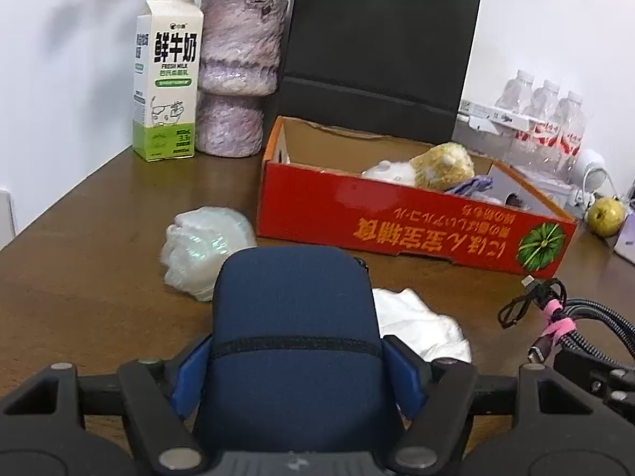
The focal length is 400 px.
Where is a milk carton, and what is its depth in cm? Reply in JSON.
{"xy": [165, 78], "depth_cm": 45.8}
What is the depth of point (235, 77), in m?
0.491
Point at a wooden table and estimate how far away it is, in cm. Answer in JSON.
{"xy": [75, 276], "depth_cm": 26.2}
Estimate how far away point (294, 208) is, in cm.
34.1
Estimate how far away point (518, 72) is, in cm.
56.8
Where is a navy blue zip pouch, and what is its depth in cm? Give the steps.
Position in the image: (295, 314)
Endpoints: (208, 353), (382, 348)
Span in pixels = sqrt((382 - 208)^2 + (353 - 348)^2) = 174 px
Real span: about 5.7 cm
Distance from the camera = focal length * real span / span in pixels = 400 * 5.7 / 174 = 13.1 cm
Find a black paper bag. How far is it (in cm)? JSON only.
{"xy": [376, 56], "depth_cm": 49.3}
